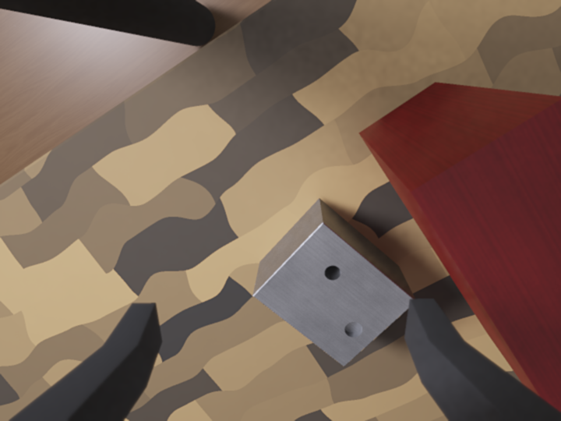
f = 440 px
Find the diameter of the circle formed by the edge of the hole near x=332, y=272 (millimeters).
11
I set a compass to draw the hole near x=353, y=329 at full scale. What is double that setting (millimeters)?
13
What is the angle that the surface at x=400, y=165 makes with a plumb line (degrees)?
0
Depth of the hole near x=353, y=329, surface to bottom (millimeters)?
6
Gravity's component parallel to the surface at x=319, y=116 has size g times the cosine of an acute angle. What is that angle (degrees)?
90
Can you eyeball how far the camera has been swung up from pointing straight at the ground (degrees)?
18
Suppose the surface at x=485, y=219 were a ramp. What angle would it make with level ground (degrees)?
0
